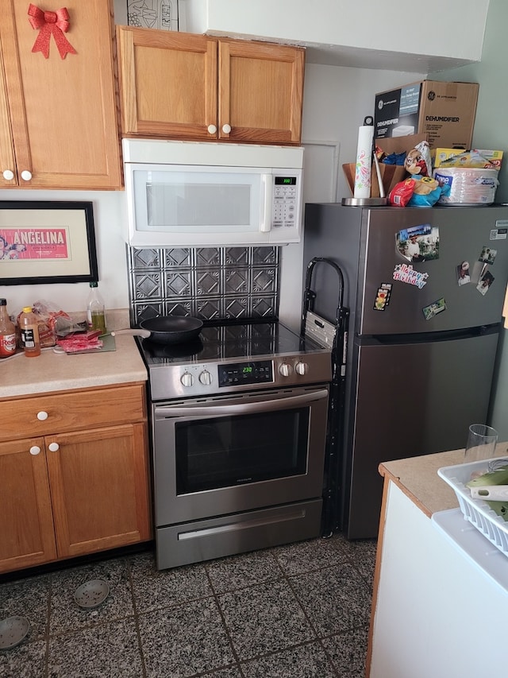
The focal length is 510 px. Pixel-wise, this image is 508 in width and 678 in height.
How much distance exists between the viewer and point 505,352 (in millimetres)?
2377

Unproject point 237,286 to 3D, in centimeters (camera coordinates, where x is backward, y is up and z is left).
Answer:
(-262, 27, 8)

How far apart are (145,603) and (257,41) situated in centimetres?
228

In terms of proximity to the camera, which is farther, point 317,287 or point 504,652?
point 317,287

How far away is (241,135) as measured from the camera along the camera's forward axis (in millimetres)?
2105

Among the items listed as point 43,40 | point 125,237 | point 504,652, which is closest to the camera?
point 504,652

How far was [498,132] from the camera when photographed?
2.31 metres

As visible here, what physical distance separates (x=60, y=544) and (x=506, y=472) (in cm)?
174

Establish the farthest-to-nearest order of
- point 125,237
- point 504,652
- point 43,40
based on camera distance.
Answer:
1. point 125,237
2. point 43,40
3. point 504,652

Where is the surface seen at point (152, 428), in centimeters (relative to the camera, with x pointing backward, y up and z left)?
(-204, -35, 41)

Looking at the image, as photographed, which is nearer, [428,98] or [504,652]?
[504,652]

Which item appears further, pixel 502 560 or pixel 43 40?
pixel 43 40

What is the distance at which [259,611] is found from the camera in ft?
6.59

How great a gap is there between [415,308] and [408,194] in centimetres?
47

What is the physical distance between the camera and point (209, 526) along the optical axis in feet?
7.29

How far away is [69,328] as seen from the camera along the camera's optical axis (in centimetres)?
230

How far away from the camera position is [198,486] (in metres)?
2.16

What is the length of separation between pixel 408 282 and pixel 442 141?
0.82 m

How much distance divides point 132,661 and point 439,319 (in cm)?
176

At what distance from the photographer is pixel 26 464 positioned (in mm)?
1936

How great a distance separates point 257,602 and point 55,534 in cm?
86

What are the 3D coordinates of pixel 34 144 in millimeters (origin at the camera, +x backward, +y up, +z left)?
(-1905, 726, 819)

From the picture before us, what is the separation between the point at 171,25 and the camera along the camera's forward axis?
2.22 metres
